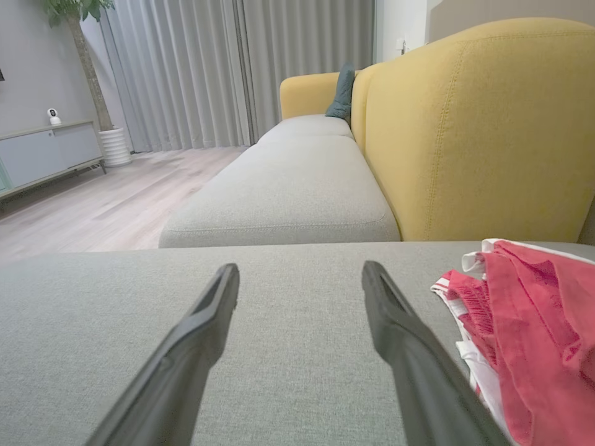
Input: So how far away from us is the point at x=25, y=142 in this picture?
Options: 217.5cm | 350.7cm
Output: 217.5cm
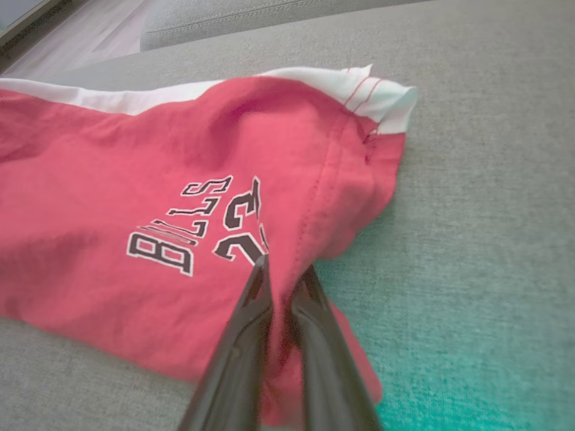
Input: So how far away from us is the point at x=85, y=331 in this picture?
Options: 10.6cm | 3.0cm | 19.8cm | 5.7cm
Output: 10.6cm
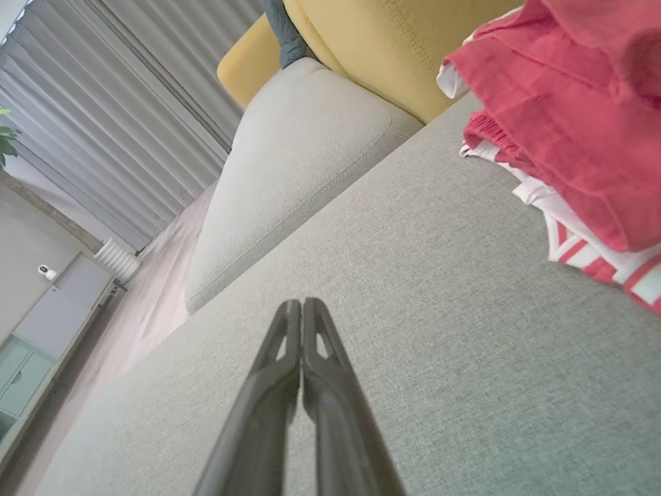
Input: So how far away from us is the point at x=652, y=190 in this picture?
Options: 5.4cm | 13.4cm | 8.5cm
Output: 13.4cm
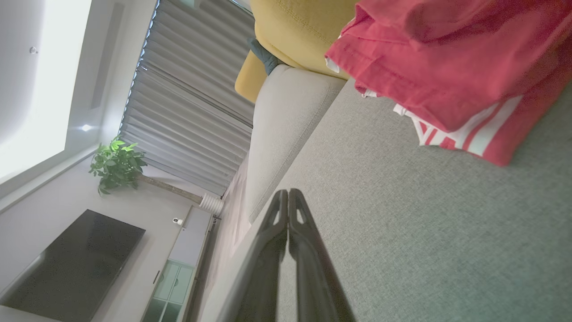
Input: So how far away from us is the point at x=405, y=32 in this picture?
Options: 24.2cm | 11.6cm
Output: 11.6cm
